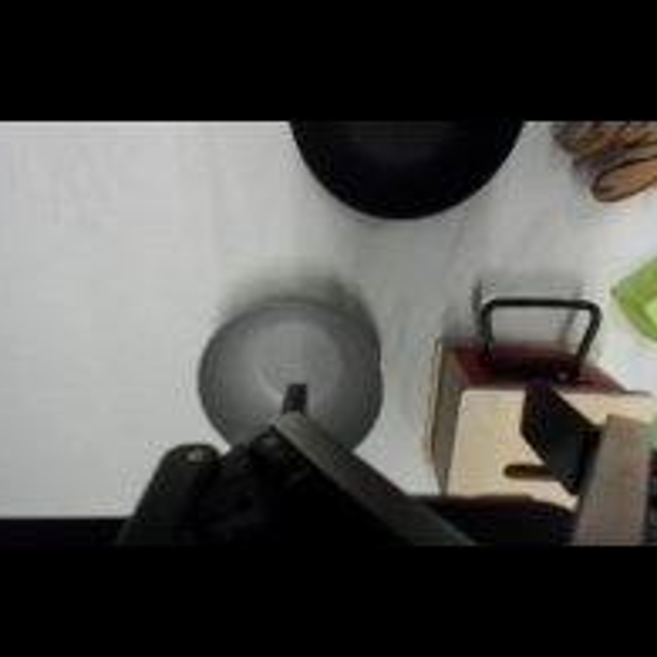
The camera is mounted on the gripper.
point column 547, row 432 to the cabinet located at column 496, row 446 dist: 22.8 centimetres
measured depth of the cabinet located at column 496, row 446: 33.7 centimetres
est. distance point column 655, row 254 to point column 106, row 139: 52.4 centimetres
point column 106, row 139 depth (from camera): 38.5 centimetres
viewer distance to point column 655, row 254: 38.0 centimetres
